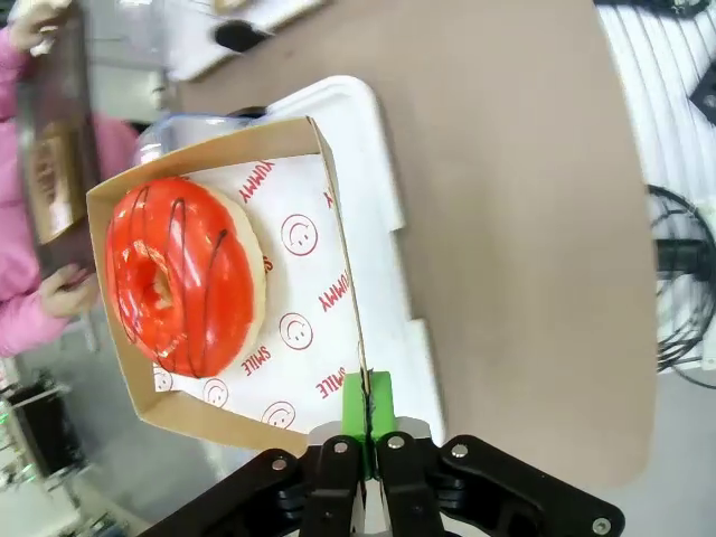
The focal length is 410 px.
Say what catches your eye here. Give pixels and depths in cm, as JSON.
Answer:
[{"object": "red-glazed donut", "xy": [185, 273], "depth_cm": 14.8}]

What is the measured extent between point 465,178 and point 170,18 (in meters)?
0.530

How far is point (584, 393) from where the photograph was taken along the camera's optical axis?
15.03 inches

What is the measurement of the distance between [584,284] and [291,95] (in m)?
0.382

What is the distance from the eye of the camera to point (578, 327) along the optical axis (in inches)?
14.71

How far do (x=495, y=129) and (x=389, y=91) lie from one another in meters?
0.122

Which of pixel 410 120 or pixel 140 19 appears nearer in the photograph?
pixel 410 120

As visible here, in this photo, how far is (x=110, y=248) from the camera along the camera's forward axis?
0.555 ft

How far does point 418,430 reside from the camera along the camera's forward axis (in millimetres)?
113

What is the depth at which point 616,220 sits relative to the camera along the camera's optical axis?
33.6 cm

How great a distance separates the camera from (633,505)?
2.639 ft

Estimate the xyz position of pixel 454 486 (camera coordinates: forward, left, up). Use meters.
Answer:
(0.092, -0.025, -0.055)

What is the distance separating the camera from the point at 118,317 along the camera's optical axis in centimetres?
17.2

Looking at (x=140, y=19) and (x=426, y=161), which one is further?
(x=140, y=19)

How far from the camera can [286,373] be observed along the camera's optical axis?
180 millimetres

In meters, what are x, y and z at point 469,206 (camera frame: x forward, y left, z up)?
(0.401, -0.115, 0.069)

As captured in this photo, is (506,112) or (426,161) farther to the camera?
(426,161)

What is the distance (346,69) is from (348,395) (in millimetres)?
403
